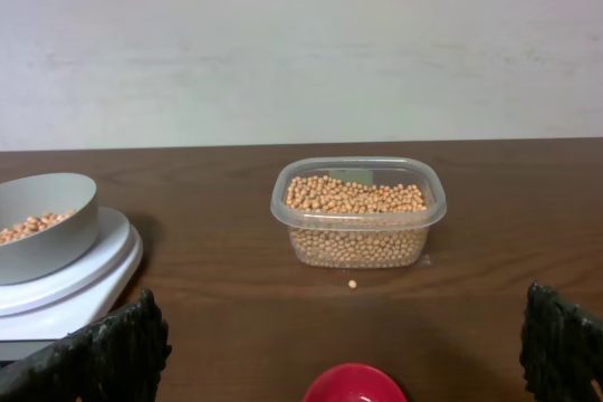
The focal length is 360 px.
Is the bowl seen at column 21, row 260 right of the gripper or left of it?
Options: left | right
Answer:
left
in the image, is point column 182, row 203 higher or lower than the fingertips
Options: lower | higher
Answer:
higher
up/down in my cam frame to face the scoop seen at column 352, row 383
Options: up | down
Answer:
down
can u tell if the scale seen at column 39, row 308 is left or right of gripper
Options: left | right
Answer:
left
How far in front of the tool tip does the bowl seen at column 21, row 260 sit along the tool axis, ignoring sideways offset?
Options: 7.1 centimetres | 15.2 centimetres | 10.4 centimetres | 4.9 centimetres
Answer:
15.2 centimetres
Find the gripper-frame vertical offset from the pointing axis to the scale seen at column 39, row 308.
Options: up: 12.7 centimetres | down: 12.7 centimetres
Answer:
down: 12.7 centimetres
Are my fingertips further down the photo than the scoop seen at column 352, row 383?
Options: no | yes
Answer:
no
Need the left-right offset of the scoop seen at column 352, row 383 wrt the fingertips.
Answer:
right: 0.9 centimetres
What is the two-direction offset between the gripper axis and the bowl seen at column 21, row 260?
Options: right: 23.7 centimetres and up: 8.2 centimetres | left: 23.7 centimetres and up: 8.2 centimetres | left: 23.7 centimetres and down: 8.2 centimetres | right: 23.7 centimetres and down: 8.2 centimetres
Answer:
left: 23.7 centimetres and down: 8.2 centimetres
